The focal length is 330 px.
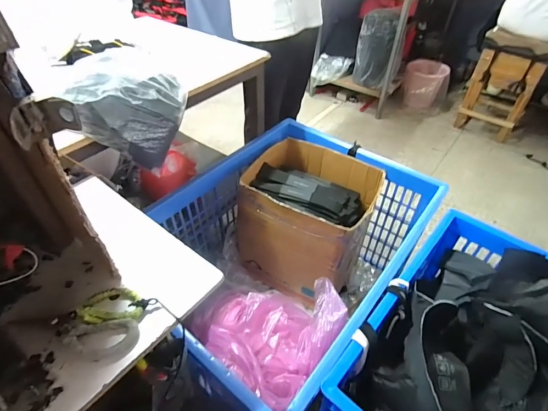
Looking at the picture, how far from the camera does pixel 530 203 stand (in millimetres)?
1714

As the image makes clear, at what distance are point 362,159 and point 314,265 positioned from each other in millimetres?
393

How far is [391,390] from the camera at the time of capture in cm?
60.5

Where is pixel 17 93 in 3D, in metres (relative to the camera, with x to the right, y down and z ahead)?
(-0.231, -0.101, 0.297)

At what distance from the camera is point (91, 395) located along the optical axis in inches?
15.90

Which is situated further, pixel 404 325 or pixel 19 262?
pixel 404 325

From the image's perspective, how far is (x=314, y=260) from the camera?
101.1cm

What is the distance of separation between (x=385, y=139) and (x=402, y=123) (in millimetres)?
239

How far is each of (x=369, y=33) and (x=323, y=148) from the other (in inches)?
44.18

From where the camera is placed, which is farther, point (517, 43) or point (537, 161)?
point (537, 161)

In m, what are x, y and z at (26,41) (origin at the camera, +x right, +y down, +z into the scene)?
(-0.520, -0.345, 0.693)

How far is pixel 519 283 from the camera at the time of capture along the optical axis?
0.698 metres

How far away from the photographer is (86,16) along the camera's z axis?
0.910m

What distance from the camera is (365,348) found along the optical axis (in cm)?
64.5

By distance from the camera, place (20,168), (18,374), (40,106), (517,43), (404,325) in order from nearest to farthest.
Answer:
(40,106)
(18,374)
(20,168)
(404,325)
(517,43)

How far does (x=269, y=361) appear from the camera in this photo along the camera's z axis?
2.723ft

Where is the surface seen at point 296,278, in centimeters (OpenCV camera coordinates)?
(7.5, 24.7, 110.9)

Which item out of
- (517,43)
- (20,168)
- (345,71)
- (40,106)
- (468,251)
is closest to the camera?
(40,106)

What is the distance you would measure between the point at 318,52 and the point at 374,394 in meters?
2.029

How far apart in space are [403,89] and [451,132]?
42.6 centimetres

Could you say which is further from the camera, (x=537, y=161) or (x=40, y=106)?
(x=537, y=161)

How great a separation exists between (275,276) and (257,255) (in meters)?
0.099

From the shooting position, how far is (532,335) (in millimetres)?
548
